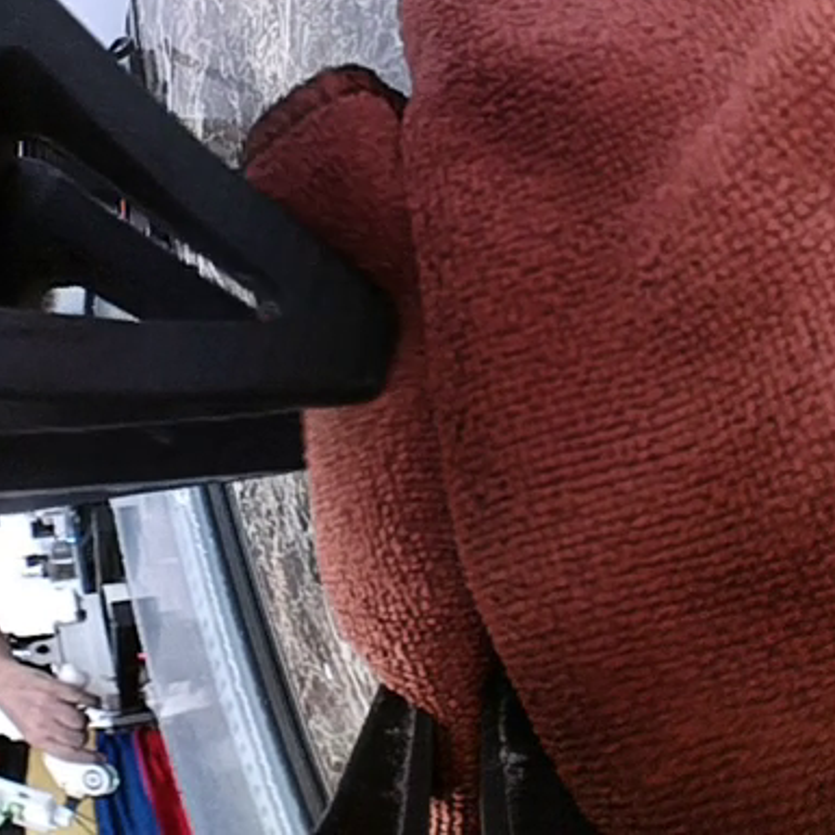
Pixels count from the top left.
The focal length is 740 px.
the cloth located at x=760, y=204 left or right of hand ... right
